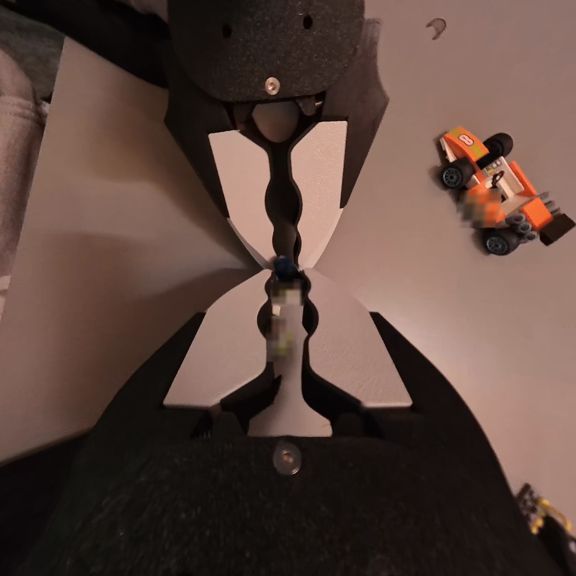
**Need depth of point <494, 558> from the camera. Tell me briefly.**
Point <494, 558> has a depth from the camera of 3.8 centimetres.

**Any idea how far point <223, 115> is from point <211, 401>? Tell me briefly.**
Point <223, 115> and point <211, 401> sit about 11.7 centimetres from each other.

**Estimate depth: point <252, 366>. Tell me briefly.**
Looking through the camera, point <252, 366> is about 7.3 centimetres away.

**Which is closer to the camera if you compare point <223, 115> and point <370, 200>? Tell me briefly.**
Of point <223, 115> and point <370, 200>, the shallower in depth is point <223, 115>.

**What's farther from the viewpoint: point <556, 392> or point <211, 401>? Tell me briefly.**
Seen from the camera, of point <556, 392> and point <211, 401> the further one is point <556, 392>.

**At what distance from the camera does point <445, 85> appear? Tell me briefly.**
In this image, the depth of point <445, 85> is roughly 21.1 centimetres.

